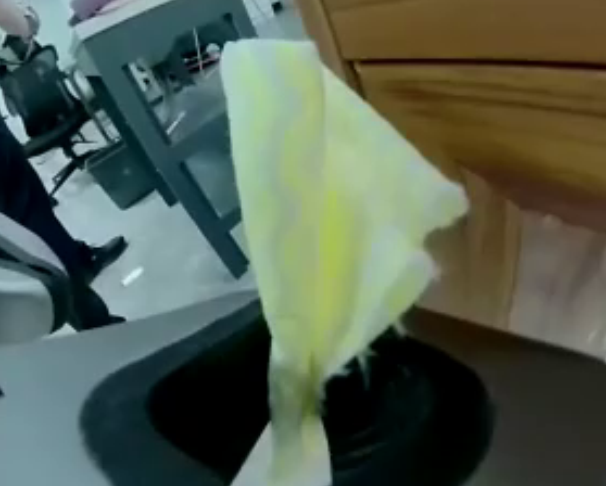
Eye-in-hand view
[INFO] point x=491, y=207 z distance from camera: 0.10 m
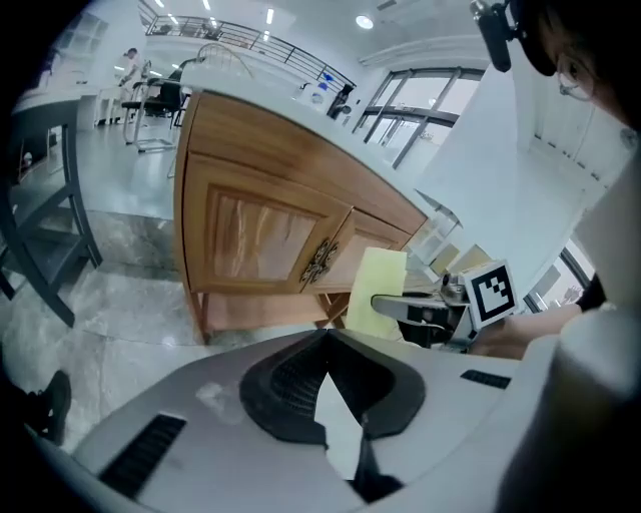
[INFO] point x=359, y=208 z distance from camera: 0.29 m
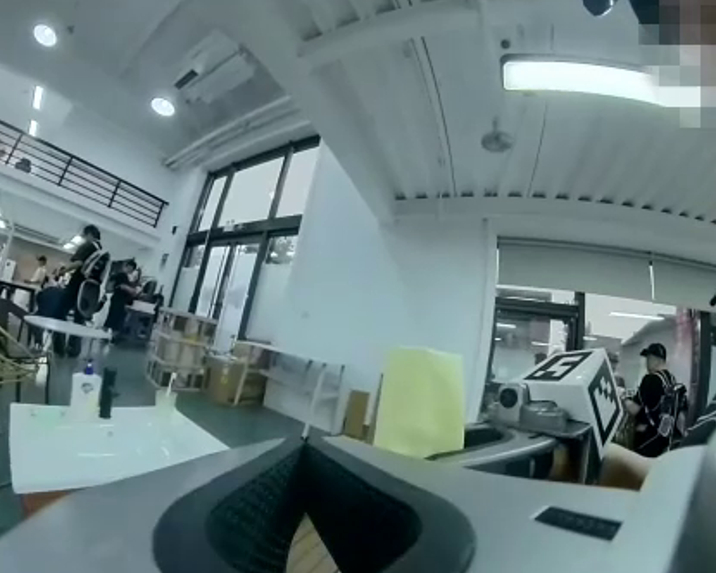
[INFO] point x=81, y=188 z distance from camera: 3.32 m
